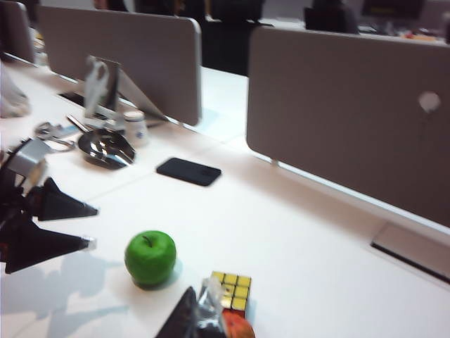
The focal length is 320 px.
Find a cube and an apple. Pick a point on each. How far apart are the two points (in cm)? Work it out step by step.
Cube: at (232, 289), depth ≈ 43.8 cm
Apple: at (150, 258), depth ≈ 47.9 cm
Gap across the image ≈ 12.5 cm
Depth gap = 47.9 - 43.8 = 4.1 cm
Straight-line distance = √(gap across the image² + depth gap²) = √(12.5² + 4.1²) = 13.2 cm
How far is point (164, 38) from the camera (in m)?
0.973
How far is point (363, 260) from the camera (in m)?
0.566
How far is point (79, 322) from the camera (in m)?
0.457
